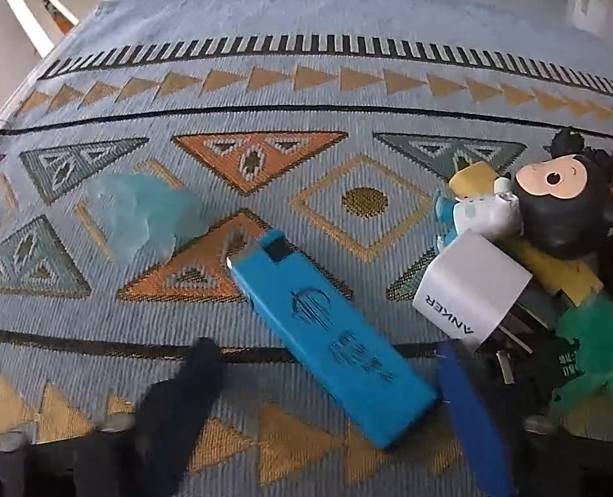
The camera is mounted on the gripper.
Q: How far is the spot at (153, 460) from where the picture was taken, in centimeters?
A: 6.9 cm.
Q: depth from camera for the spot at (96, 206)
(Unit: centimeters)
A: 15.9 cm.
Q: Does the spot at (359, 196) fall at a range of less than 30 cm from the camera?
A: Yes.
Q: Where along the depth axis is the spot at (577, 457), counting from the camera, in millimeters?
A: 59 mm.
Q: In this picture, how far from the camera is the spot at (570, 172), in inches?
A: 4.3 in.
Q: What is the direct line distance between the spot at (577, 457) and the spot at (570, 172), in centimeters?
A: 9.1 cm.
